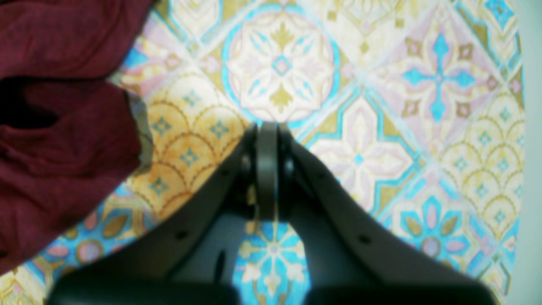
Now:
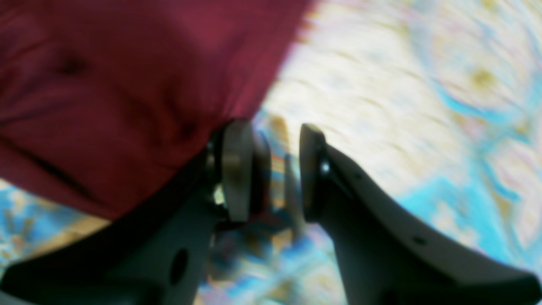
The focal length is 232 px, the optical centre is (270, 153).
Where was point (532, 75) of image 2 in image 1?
[326, 85]
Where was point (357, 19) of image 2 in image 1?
[168, 72]
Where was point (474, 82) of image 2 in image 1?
[278, 102]
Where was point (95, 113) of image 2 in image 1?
out of view
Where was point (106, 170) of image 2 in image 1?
out of view
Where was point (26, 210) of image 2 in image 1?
out of view
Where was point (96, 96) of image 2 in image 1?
out of view
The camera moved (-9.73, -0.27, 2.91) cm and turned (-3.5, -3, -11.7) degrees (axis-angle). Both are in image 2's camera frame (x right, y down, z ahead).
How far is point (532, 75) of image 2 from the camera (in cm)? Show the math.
Same point in image 1: (326, 85)
Lens distortion: too large to triangulate
Estimated depth ~ 13.7 cm
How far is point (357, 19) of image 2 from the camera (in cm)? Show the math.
Same point in image 1: (168, 72)
Lens distortion: small
Corrected for the turn = (168, 72) rotated by (3.5, 3, 11.7) degrees = (200, 39)
Shift in x = 200 - 357 = -157 px
Pixels from centre = 200 - 270 = -70 px
Depth = (focal length * move right - pixels from centre * move ahead) / shift = (232 * (-9.73) - (-70) * 2.91) / (-157) = (-2257.36 - (-203.7)) / (-157) = -2053.66 / (-157) = 13.1 cm
